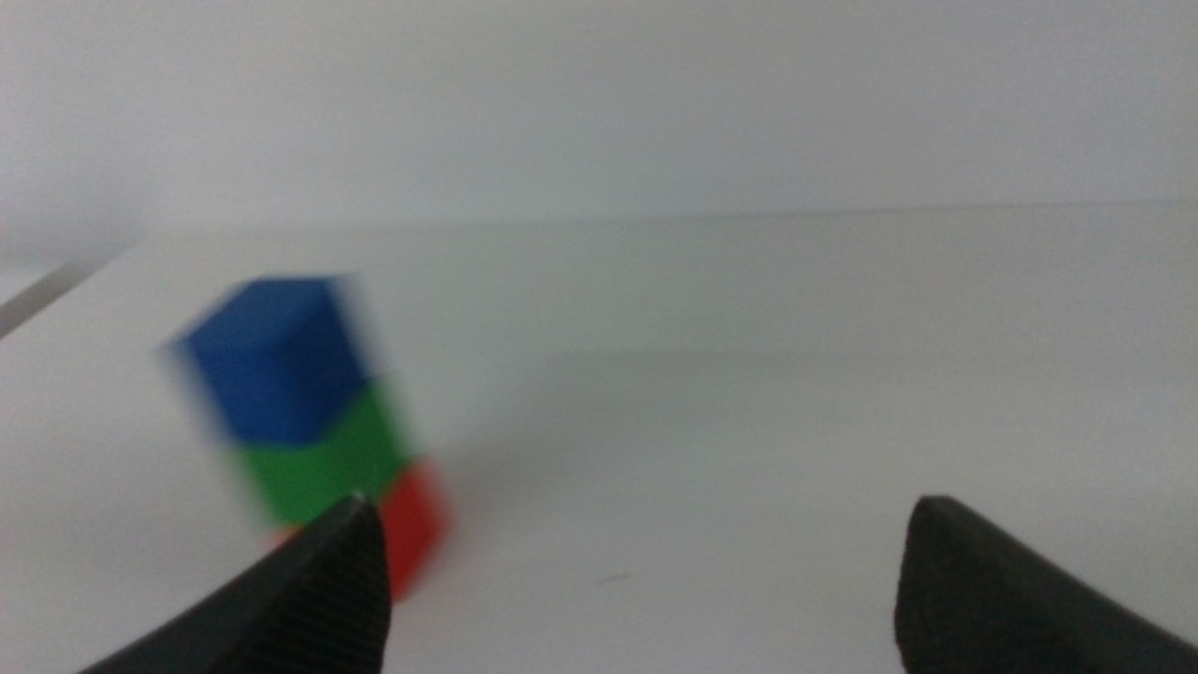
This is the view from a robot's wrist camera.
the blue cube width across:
6 cm
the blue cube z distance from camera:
32 cm
